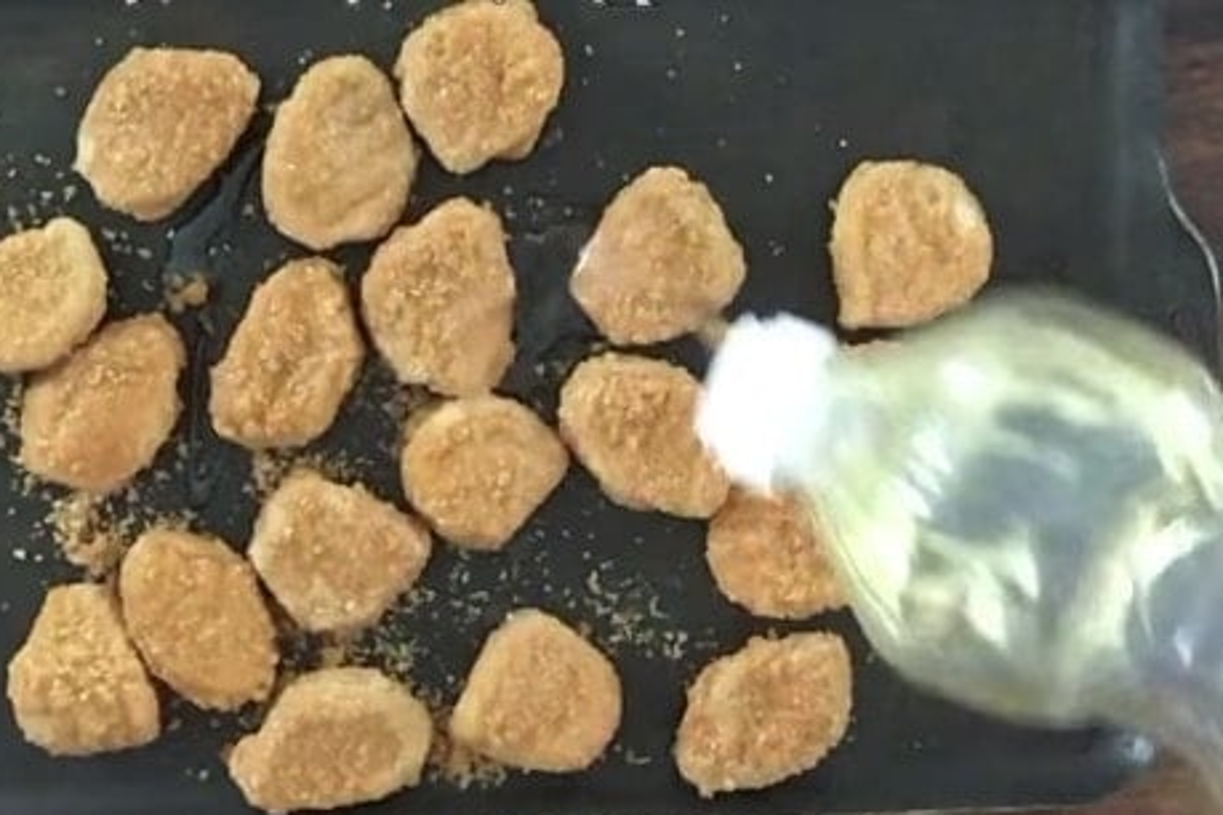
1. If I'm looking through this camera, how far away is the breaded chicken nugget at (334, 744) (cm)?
93.6
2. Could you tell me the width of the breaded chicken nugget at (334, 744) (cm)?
3.3
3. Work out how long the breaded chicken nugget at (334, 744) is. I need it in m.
0.050
